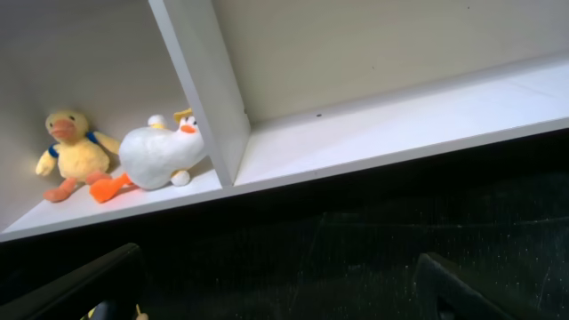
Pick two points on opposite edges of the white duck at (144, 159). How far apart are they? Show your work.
True size ≈ 7.5 cm
Edge pixels: (138, 128), (151, 189)
Size in pixels = √((151 − 138)² + (189 − 128)²) = 62 px
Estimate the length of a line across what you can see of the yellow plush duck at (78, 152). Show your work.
True size ≈ 11.5 cm
Edge pixels: (69, 194), (86, 117)
Size in pixels = √((86 − 69)² + (194 − 117)²) = 79 px
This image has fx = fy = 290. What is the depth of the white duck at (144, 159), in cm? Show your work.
Distance = focal length × true size / size in pixels = 290 × 7.5 / 62 = 35.1 cm
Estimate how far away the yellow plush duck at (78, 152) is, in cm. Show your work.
Distance = focal length × true size / size in pixels = 290 × 11.5 / 79 = 42.2 cm
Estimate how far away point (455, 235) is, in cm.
30.0
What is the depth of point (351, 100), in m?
0.471
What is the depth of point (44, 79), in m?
0.413
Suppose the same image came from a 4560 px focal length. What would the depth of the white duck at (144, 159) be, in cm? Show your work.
Distance = focal length × true size / size in pixels = 4560 × 7.5 / 62 = 551.6 cm
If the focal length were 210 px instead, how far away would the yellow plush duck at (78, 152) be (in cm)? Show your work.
Distance = focal length × true size / size in pixels = 210 × 11.5 / 79 = 30.6 cm
